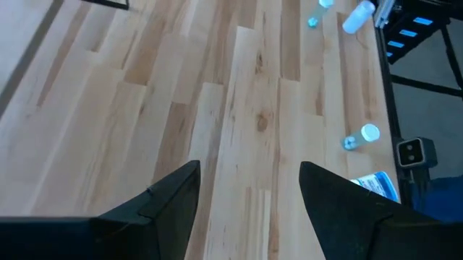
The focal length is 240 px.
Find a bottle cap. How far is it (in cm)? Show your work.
Pixel: (370, 131)
Edge pixels: (361, 132), (379, 132)
Size in the image = 379 - 361 = 18 px
Real size ~ 2.8 cm
Depth = focal length * real size / size in the image = 240 * 2.8 / 18 = 37.3 cm
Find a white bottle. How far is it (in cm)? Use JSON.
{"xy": [360, 16], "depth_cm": 47.9}
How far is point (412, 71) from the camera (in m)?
1.734
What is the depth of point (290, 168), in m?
0.377
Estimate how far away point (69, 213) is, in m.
0.299
